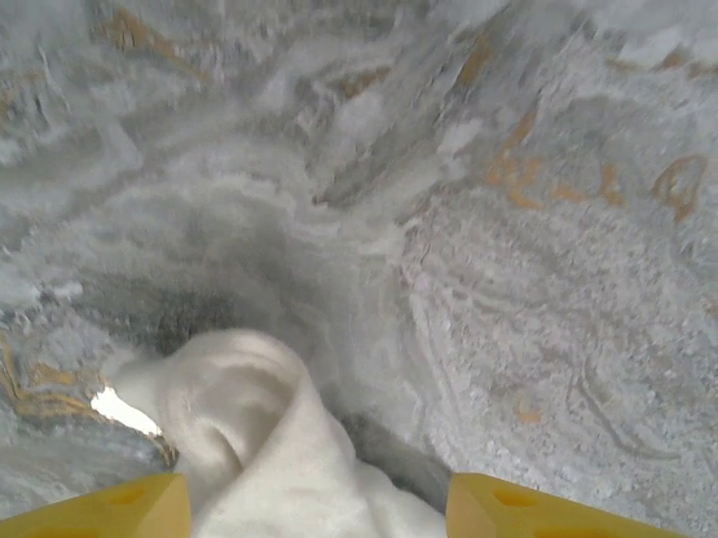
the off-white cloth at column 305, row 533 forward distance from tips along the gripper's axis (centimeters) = 2.6
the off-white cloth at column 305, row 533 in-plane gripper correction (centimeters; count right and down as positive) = [-0.3, 3.8]
